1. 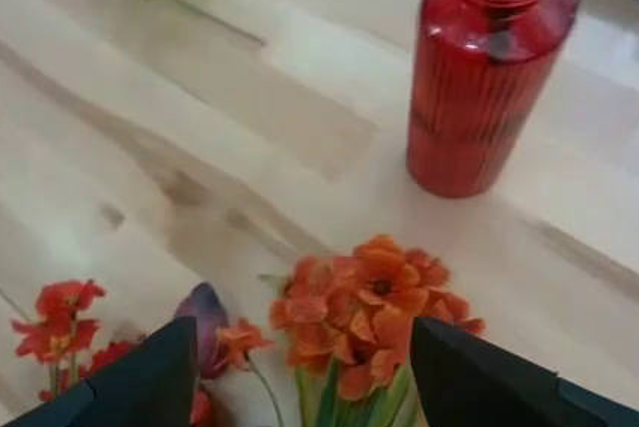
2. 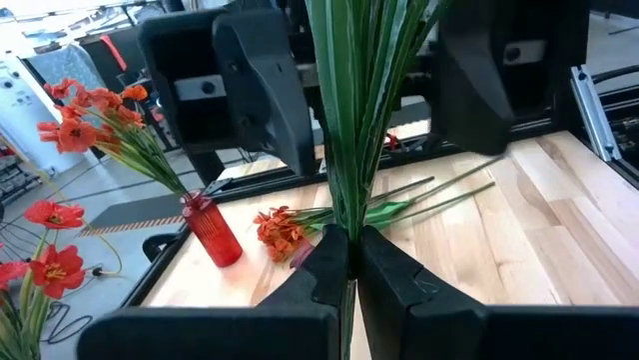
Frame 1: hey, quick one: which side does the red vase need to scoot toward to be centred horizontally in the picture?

left

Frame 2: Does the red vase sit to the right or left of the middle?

left

